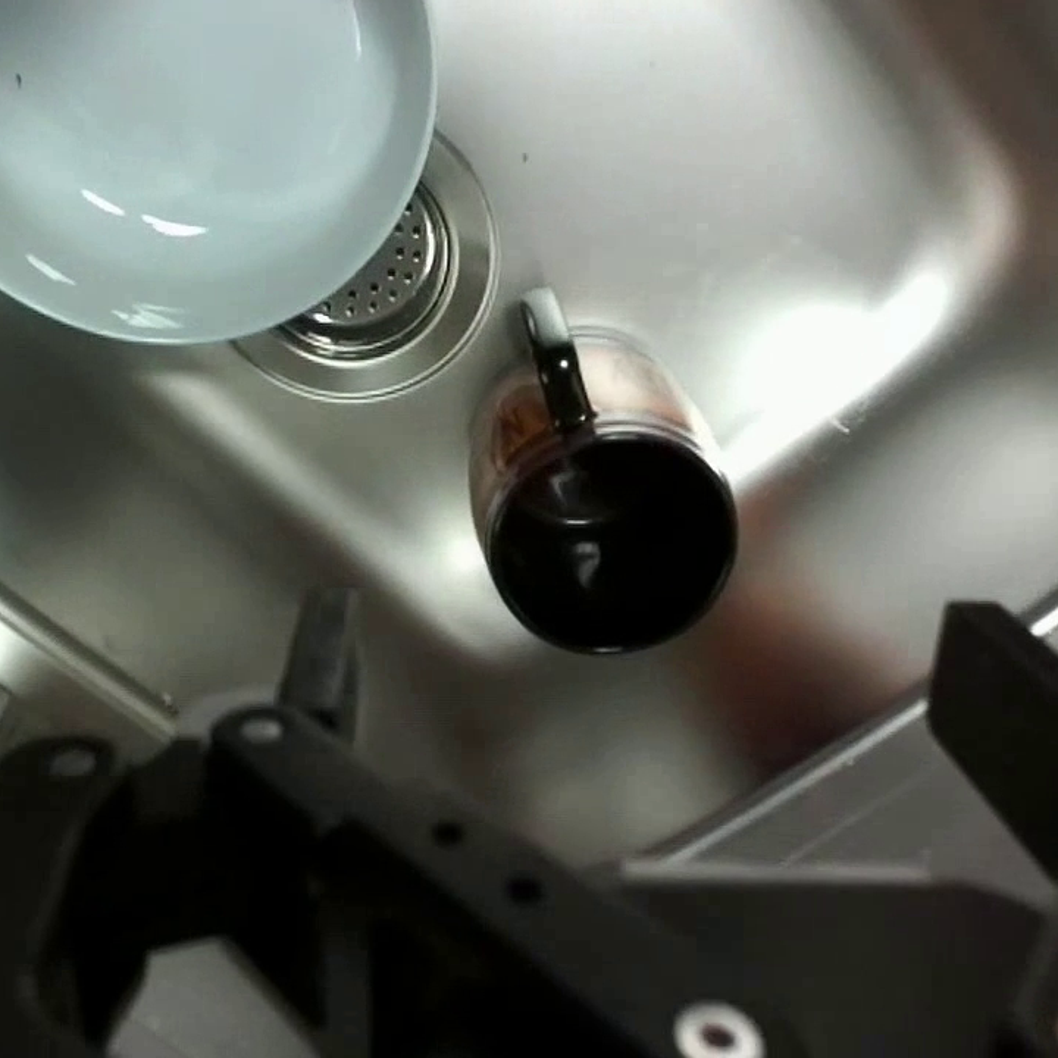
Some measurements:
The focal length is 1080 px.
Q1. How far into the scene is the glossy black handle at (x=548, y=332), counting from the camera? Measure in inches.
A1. roughly 16.7 inches

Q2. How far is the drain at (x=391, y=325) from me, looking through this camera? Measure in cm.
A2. roughly 43.9 centimetres

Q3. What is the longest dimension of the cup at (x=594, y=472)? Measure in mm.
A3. roughly 147 millimetres

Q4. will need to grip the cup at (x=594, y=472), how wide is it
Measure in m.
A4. roughly 0.090 metres

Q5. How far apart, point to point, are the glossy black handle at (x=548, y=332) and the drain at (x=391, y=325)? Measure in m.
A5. roughly 0.065 metres

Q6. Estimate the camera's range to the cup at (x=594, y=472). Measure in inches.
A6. roughly 15.3 inches

